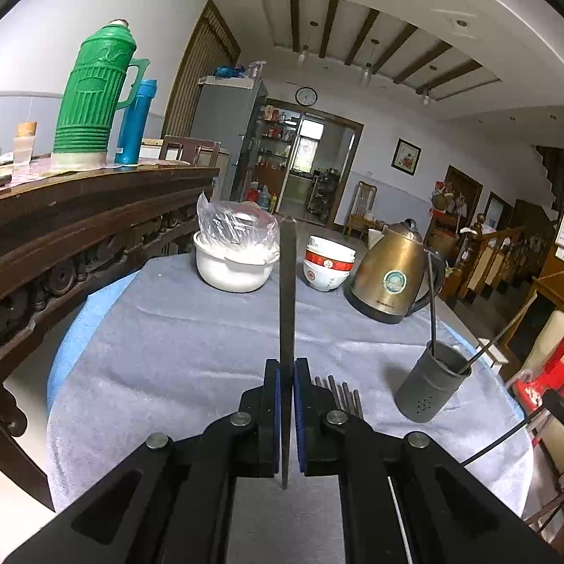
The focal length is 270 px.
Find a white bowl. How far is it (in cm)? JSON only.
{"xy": [228, 275], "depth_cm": 48.3}
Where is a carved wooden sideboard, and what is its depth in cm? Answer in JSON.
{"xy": [64, 220], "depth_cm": 26.3}
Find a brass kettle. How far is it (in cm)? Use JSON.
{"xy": [382, 290], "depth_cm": 54.6}
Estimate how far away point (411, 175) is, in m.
4.007
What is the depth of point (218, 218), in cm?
45.0
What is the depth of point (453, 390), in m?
0.290
